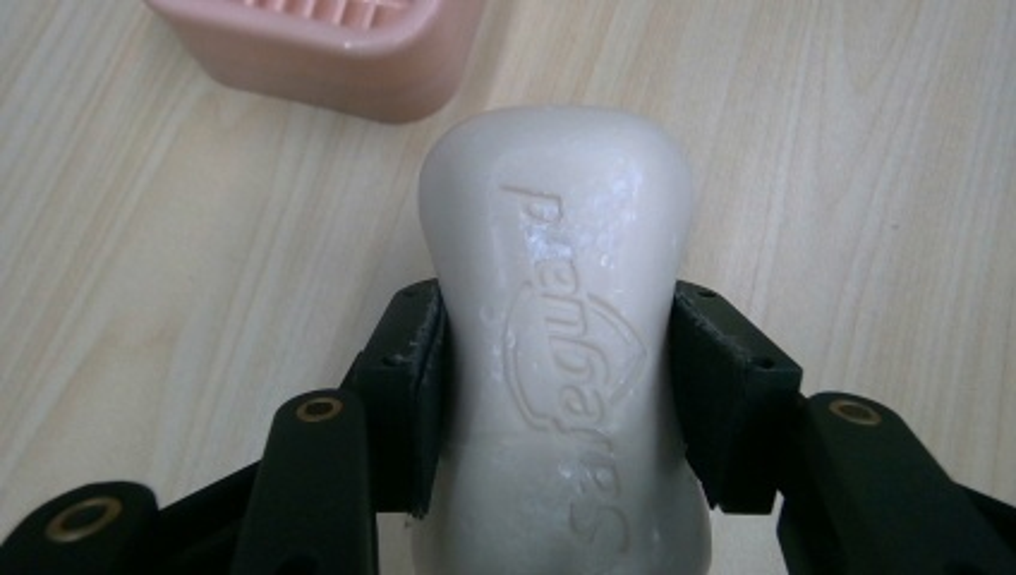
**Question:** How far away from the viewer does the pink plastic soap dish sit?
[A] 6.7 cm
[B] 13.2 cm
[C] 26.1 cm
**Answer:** B

